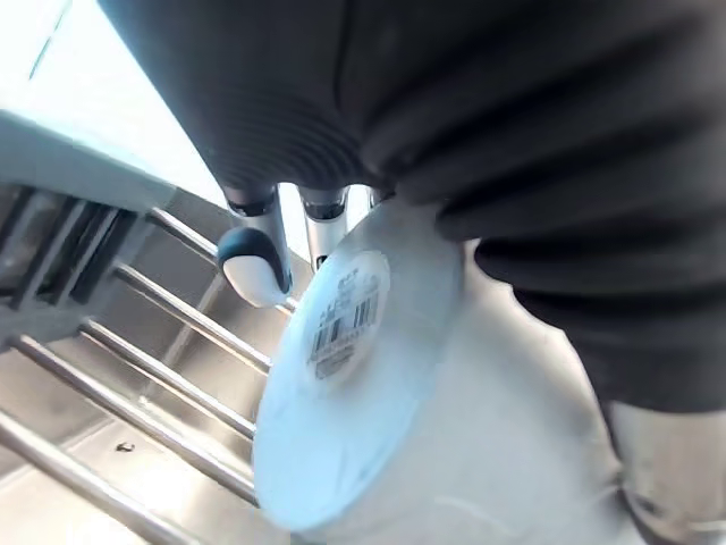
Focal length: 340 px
- deeper object, the spot at pixel (370, 223) vs the spot at pixel (413, 319): the spot at pixel (370, 223)
- deeper object, the spot at pixel (326, 519) vs the spot at pixel (200, 149): the spot at pixel (200, 149)
- line length the spot at pixel (440, 484) to the spot at pixel (370, 223): 6.8 centimeters
- the spot at pixel (489, 470) depth value: 7.0 centimeters
